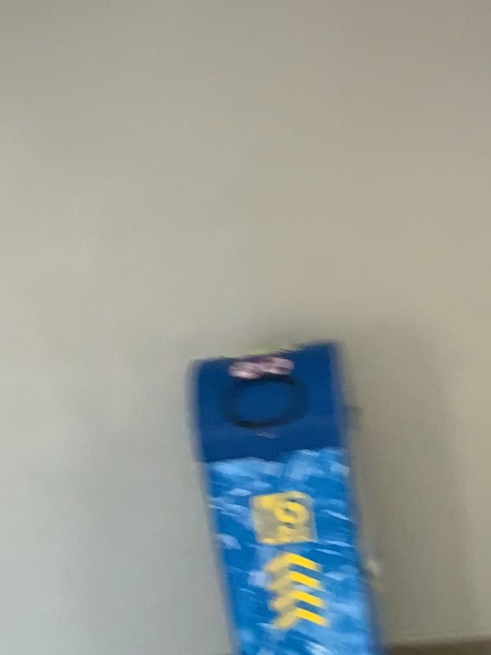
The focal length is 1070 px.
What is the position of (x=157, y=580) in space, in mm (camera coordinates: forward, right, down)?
(3375, -279, 807)

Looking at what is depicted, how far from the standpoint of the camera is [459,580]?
10.5 feet

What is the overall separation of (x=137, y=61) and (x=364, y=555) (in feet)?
5.26

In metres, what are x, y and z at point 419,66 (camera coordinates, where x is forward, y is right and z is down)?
(2.99, 0.47, -0.70)

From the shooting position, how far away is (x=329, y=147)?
121 inches

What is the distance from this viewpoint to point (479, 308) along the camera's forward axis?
3.06 metres

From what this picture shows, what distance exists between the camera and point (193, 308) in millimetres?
3221

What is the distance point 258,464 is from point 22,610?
1.27 metres

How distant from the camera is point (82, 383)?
332 cm

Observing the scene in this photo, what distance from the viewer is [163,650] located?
341cm

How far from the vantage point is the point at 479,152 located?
3000 millimetres

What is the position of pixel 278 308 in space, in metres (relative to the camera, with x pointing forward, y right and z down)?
(3.18, 0.10, -0.05)

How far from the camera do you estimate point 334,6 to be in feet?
9.88

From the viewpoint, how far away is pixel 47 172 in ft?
10.6
